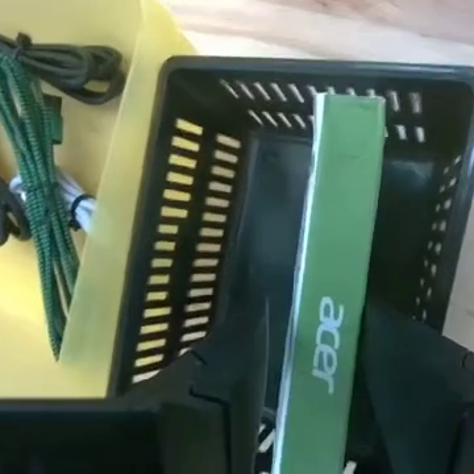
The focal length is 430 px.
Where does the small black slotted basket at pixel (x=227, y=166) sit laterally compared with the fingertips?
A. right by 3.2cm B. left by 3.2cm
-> B
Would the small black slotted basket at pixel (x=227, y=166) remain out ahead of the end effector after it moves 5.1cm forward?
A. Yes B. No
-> A
